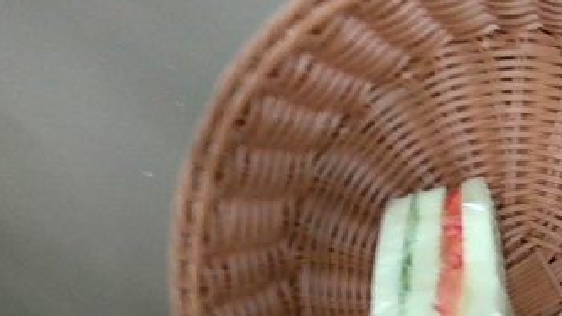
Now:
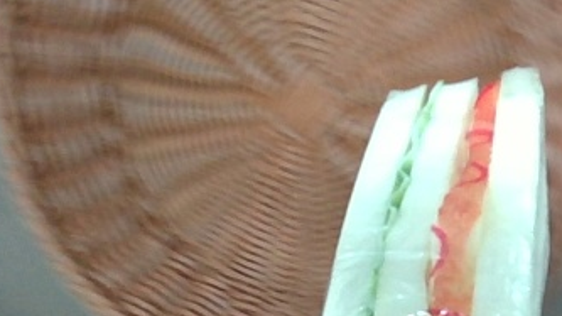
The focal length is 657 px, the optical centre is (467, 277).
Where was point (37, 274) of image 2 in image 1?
out of view
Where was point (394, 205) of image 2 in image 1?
moved
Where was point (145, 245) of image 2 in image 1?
out of view
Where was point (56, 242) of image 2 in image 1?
out of view
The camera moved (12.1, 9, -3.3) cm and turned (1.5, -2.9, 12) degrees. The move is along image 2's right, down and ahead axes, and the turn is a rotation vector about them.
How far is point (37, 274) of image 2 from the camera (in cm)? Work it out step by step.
Match in image 1: out of view, so can't triangulate
Depth by eye ≈ 39.0 cm
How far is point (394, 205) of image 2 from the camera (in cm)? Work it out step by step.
Match in image 1: it moved, so can't triangulate
Depth by eye ≈ 16.2 cm
